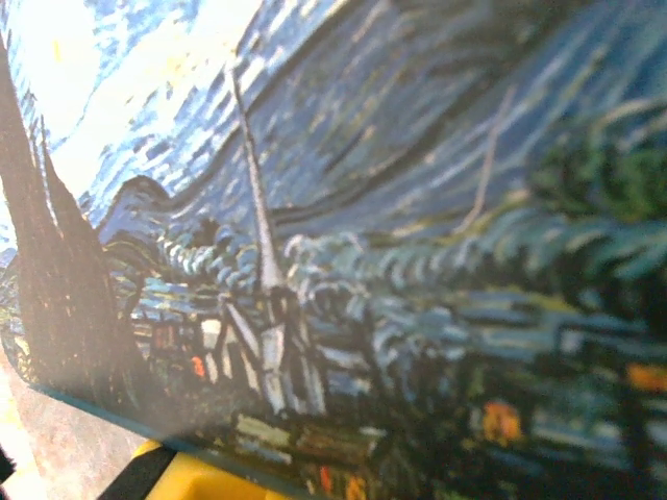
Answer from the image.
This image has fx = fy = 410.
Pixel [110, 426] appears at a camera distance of 289 millimetres.
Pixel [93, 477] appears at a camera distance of 334 millimetres.
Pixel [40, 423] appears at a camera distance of 393 millimetres.
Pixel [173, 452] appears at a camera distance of 62 millimetres.
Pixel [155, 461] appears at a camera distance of 60 millimetres.
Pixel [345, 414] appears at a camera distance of 44 millimetres.
